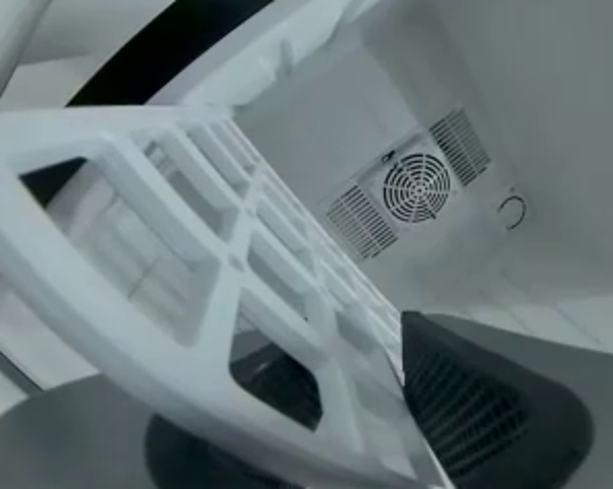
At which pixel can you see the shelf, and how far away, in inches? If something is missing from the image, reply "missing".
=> x=197, y=261, 2.9 in
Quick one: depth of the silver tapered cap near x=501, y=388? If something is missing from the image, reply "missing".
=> missing
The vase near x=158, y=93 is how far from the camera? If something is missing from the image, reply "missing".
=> missing
